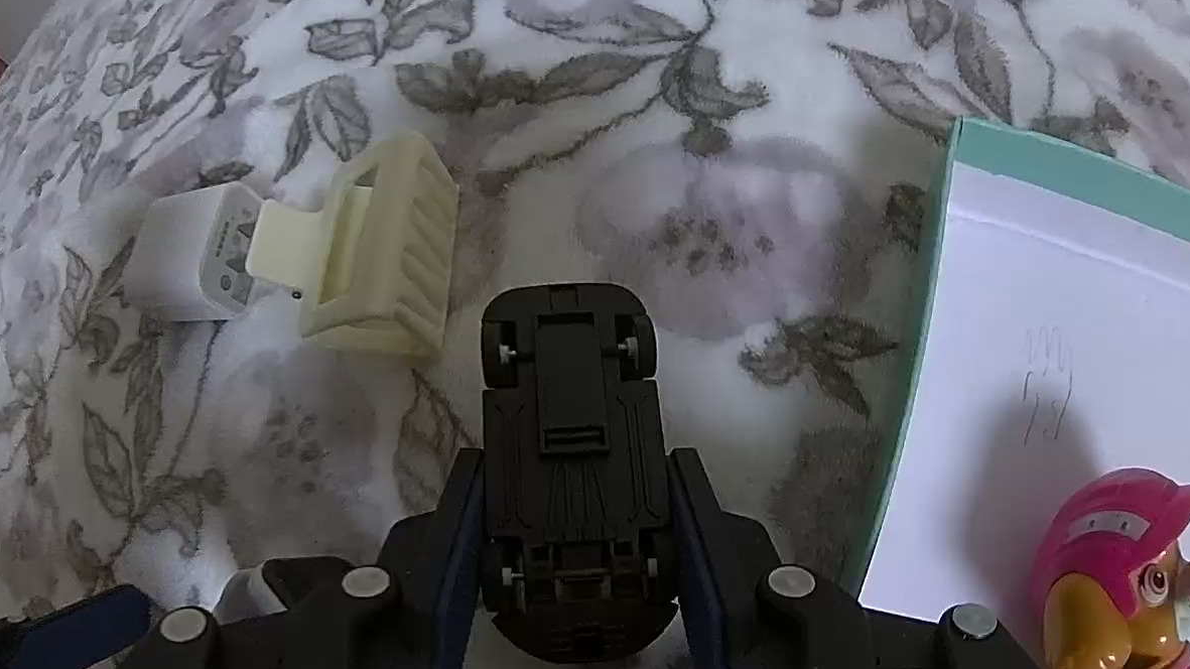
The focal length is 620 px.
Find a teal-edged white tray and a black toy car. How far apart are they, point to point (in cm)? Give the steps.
Teal-edged white tray: pixel (1093, 317), depth ~ 11.0 cm
Black toy car: pixel (567, 460), depth ~ 10.7 cm
Offset in the image plane ~ 12.8 cm
Depth offset = 11.0 - 10.7 = 0.3 cm
Distance = sqrt(offset in the image plane**2 + depth offset**2) = sqrt(12.8**2 + 0.3**2) = 12.8 cm
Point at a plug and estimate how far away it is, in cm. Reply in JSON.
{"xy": [189, 252], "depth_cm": 16.1}
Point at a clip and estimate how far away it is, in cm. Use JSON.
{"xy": [389, 252], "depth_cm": 13.5}
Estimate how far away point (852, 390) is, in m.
0.125
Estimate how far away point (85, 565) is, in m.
0.158
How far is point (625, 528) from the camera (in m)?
0.098
